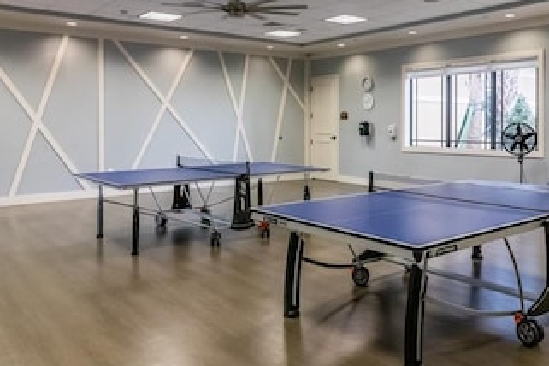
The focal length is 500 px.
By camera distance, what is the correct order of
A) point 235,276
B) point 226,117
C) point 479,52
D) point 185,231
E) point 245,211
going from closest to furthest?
point 235,276
point 245,211
point 185,231
point 479,52
point 226,117

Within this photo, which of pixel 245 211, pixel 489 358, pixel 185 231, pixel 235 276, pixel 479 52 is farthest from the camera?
pixel 479 52

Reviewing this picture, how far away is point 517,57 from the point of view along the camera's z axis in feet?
25.7

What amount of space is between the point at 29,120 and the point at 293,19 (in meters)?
4.80

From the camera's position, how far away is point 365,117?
10.9 metres

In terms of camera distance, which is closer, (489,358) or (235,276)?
(489,358)

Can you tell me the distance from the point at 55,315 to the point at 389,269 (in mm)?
2782

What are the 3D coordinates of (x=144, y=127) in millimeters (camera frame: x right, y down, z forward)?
(-2486, -1127, 10291)

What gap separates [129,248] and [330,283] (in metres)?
2.51

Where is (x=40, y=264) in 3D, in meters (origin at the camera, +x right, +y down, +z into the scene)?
(-2.24, 0.77, 5.36)

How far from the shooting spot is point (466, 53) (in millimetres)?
8700

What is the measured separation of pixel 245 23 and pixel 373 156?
13.2ft

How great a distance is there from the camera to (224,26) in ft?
30.0

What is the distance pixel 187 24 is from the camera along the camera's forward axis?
9.15 metres

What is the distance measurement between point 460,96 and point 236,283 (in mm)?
6517

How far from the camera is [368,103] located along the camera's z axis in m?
10.8

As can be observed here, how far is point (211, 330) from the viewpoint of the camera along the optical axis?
139 inches

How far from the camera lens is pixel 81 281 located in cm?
474

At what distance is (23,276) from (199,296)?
1816 millimetres

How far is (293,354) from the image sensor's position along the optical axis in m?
3.12

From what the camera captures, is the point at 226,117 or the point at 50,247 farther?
the point at 226,117

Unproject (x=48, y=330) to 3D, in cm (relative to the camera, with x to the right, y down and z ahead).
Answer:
(-147, 97, 368)

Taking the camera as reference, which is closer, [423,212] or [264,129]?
[423,212]
